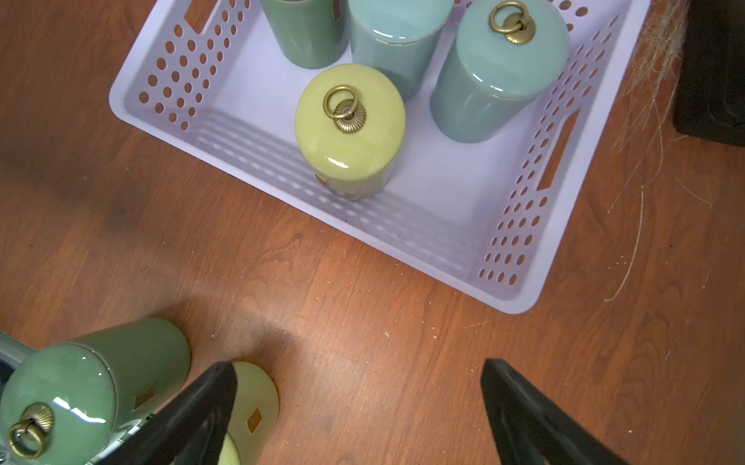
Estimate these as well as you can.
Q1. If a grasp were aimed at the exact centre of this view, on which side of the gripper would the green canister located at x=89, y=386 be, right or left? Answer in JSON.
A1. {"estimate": "left"}

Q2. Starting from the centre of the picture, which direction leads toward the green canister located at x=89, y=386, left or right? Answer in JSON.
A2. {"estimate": "left"}

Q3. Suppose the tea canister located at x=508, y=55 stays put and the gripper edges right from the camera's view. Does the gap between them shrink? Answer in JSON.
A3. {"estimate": "yes"}

